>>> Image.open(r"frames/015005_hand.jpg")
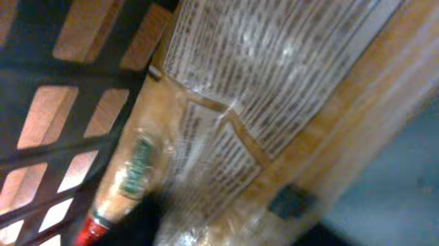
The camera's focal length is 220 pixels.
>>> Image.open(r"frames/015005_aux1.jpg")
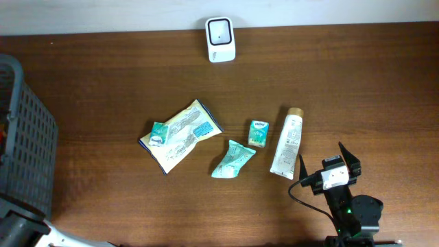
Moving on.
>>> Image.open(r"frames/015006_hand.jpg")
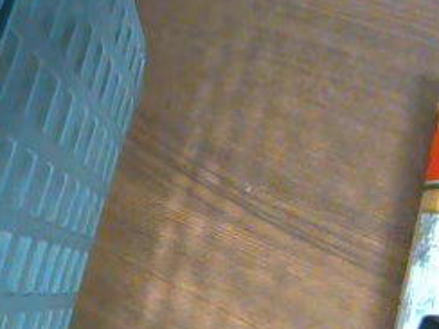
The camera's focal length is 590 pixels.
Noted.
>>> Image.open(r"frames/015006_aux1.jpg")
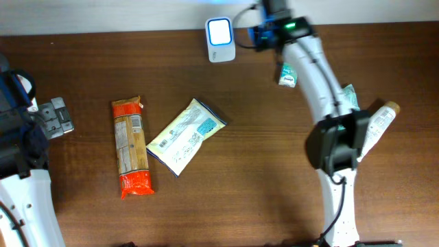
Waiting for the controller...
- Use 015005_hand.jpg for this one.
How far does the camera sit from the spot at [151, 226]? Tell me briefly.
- About 78 mm from the camera.
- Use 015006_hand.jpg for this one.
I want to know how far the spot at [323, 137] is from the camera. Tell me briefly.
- Roughly 427 mm from the viewpoint.
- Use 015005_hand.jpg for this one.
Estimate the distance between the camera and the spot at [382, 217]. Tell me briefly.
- Close to 91 mm.
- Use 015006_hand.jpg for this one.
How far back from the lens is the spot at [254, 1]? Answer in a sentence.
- It's roughly 460 mm from the lens.
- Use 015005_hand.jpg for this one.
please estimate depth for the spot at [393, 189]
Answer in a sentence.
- The depth is 87 mm.
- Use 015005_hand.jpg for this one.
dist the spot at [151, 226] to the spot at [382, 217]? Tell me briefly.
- ~92 mm
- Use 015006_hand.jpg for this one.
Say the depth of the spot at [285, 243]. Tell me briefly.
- Close to 412 mm.
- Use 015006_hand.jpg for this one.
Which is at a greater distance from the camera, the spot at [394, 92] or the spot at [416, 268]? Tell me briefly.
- The spot at [394, 92], I'd say.
